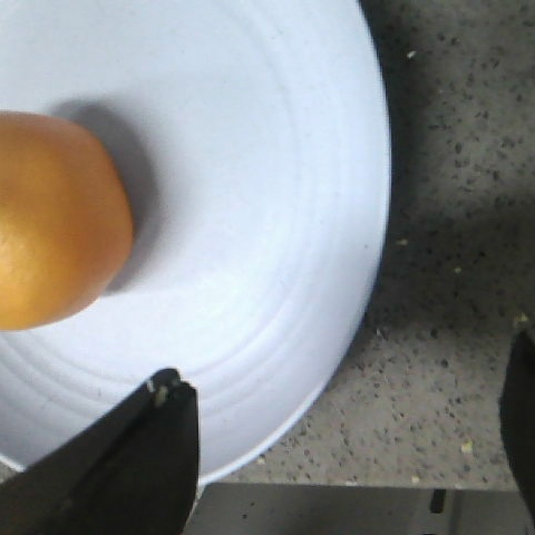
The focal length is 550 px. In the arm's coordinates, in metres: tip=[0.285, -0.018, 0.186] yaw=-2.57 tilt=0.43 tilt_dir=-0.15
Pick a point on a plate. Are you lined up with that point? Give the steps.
Plate: pixel (237, 114)
Going straight down, the gripper lands at: (420, 327)
Error right in the image ≈ -0.064 m
Error up in the image ≈ 0.077 m
Image right, in the arm's axes = (cos(yaw), sin(yaw)) = (cos(-2.57), sin(-2.57)) = (-0.841, -0.541)
Image up, in the arm's axes = (-sin(yaw), cos(yaw)) = (0.541, -0.841)
Move = error right × image right + error up × image up = -0.064 × (-0.841, -0.541) + 0.077 × (0.541, -0.841) = (0.095, -0.030) m
Target = tip + move = (0.285, -0.018) + (0.095, -0.030) = (0.380, -0.048) m
Length of the move = √(0.095² + (-0.030)²) = 0.100 m
Lined up (within 0.02 m)? 0.100 ≥ 0.02, so no
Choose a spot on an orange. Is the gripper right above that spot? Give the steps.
Orange: pixel (56, 217)
Going straight down, the gripper lands at: (420, 327)
Error right in the image ≈ -0.100 m
Error up in the image ≈ 0.041 m
Image right, in the arm's axes = (cos(yaw), sin(yaw)) = (cos(-2.57), sin(-2.57)) = (-0.841, -0.541)
Image up, in the arm's axes = (-sin(yaw), cos(yaw)) = (0.541, -0.841)
Move = error right × image right + error up × image up = -0.100 × (-0.841, -0.541) + 0.041 × (0.541, -0.841) = (0.106, 0.020) m
Target = tip + move = (0.285, -0.018) + (0.106, 0.020) = (0.391, 0.002) m
Length of the move = √(0.106² + 0.020²) = 0.108 m
Lined up (within 0.02 m)? 0.108 ≥ 0.02, so no
